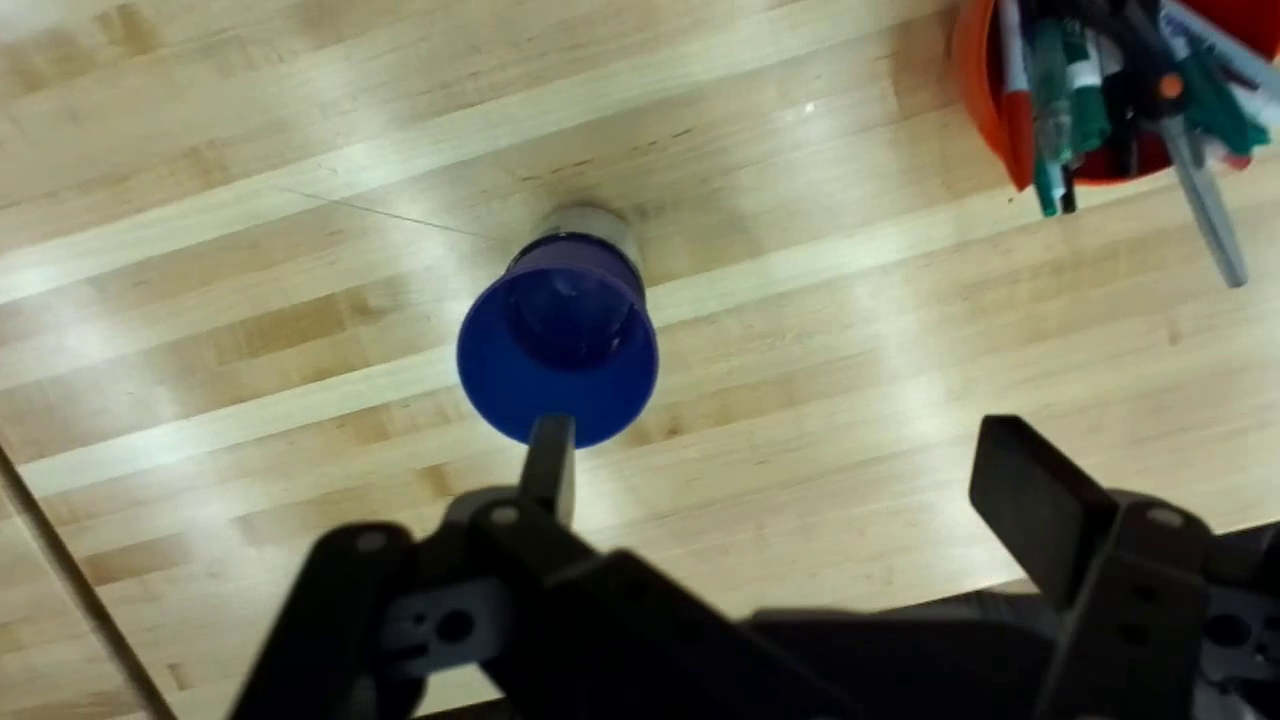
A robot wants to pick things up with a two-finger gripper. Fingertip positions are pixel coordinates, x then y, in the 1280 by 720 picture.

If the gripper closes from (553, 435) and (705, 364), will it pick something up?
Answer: Yes

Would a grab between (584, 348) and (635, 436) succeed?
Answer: Yes

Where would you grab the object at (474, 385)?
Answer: [[442, 286], [544, 433]]

